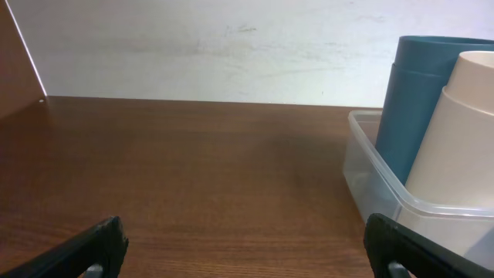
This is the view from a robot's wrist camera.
fingertips—the container at (x=453, y=225) distance?
Distance is 220 mm.
Would you need to slide right to line up with the tall blue plastic cup at (x=428, y=54)?
yep
Point the gripper at the tall blue plastic cup at (x=428, y=54): going by the camera picture, up or down?
Up.
What's the depth to the tall blue plastic cup at (x=428, y=54)?
About 248 mm from the camera.
